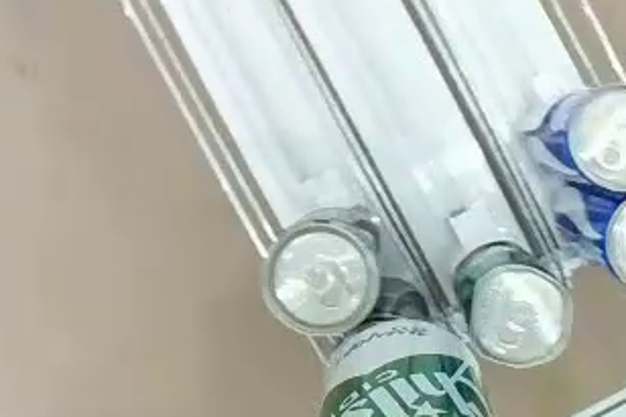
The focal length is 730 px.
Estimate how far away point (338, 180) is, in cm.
45.9
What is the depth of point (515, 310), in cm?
35.0
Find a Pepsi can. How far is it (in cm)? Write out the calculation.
Position in the image: (602, 137)
Edges: (593, 185), (615, 83)
Size in pixels = sqrt((615 - 593)^2 + (185 - 83)^2) = 104 px
True size: about 5.0 cm
Distance from the camera = focal length * true size / size in pixels = 730 * 5.0 / 104 = 35.1 cm
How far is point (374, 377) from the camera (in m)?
0.184
